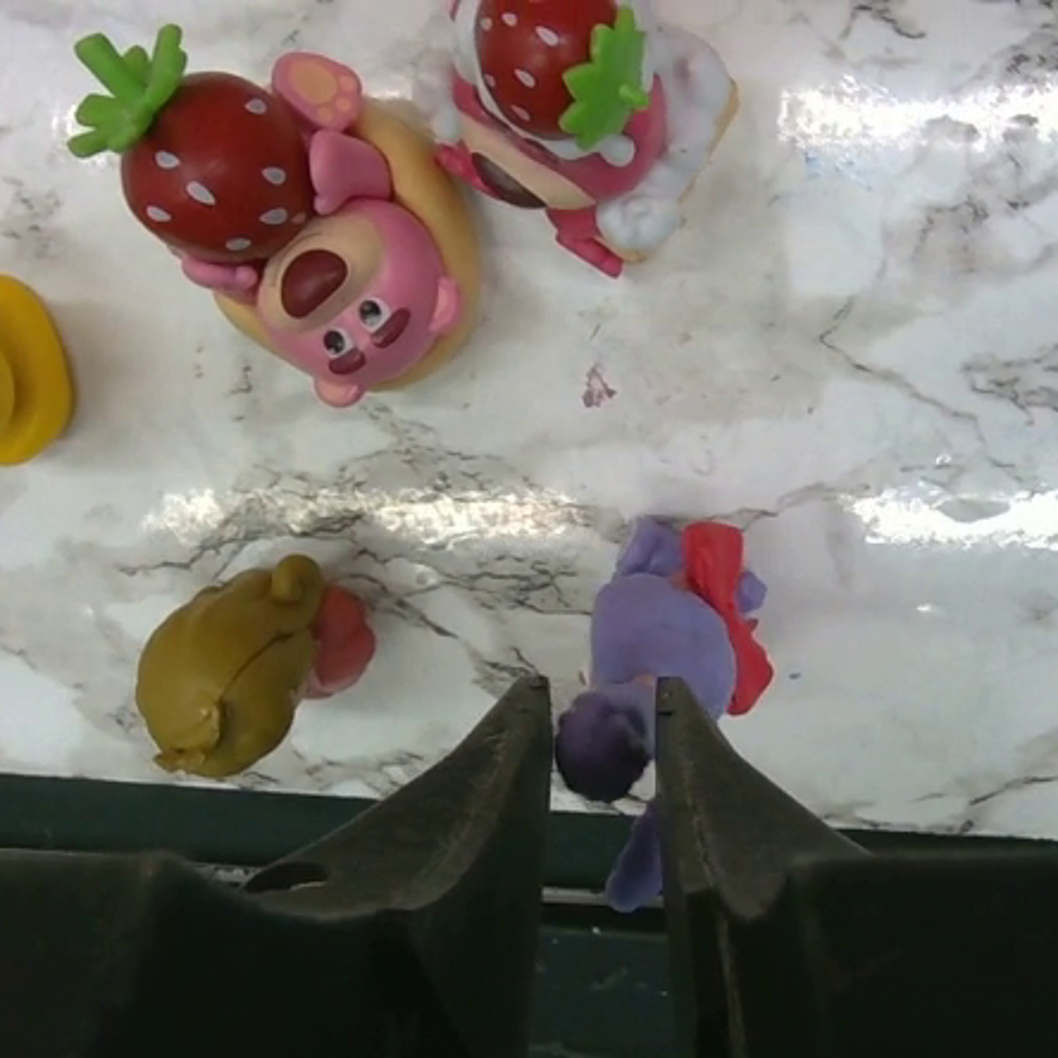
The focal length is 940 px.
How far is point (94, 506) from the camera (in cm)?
22.5
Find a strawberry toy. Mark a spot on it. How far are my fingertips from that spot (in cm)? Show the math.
Where the fingertips would meet: at (601, 700), depth ≈ 14.9 cm
Strawberry toy: at (208, 144), depth ≈ 14.7 cm
Forward = object depth - fingertip depth = 14.7 - 14.9 = -0.2 cm
Right of the fingertips ≈ -6.2 cm
Down from the fingertips ≈ -8.8 cm
Total distance = √(forward² + right² + down²) = √((-0.2)² + (-6.2)² + (-8.8)²) = 10.8 cm
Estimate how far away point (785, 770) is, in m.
0.234
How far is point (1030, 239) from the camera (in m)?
0.191
